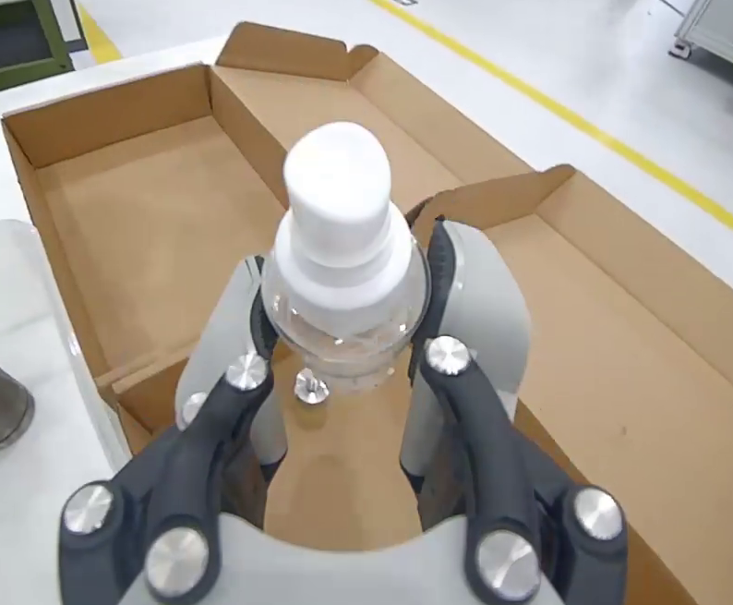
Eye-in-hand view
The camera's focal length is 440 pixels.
farthest of pixel <556, 139> and pixel <222, 334>: pixel <556, 139>
line length pixel <415, 211> to pixel <90, 17> (cm): 217
estimated depth of pixel <415, 211> (cm): 33
